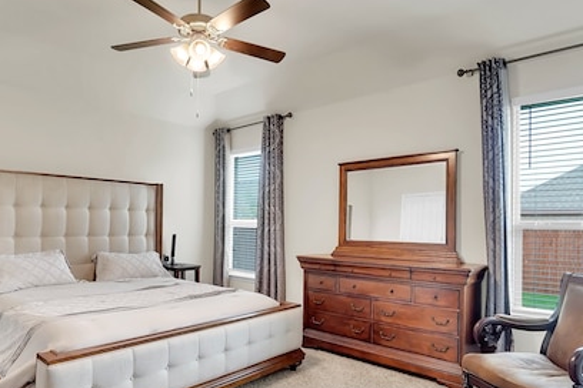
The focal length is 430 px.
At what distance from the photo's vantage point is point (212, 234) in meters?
5.81

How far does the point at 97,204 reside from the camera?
4.44m

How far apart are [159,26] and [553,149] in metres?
3.25

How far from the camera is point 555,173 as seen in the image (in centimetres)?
350

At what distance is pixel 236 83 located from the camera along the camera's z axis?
195 inches

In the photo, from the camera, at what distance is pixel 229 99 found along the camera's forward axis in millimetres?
5299

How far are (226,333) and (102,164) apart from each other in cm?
276

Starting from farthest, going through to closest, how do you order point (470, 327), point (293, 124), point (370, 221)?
point (293, 124), point (370, 221), point (470, 327)

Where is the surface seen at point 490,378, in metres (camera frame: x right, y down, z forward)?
(1.15, 1.08, 2.51)

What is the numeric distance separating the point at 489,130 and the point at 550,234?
0.94 metres

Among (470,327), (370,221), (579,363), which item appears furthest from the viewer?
(370,221)

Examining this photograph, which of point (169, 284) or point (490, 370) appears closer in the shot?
point (490, 370)

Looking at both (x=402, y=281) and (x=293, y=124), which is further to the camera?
(x=293, y=124)

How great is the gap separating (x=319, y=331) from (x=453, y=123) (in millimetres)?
2268

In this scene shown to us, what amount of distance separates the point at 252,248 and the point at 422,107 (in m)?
2.67

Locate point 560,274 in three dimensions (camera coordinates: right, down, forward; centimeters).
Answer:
(204, 63, 343)

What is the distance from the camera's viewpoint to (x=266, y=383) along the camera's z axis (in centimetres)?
318

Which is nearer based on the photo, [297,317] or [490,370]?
[490,370]

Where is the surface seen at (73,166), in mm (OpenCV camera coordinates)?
(-2337, -294, 4388)

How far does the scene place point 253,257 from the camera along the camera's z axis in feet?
18.0

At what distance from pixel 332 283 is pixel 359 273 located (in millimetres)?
324

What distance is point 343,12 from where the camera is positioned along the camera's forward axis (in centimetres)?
341

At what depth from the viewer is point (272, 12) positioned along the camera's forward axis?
132 inches
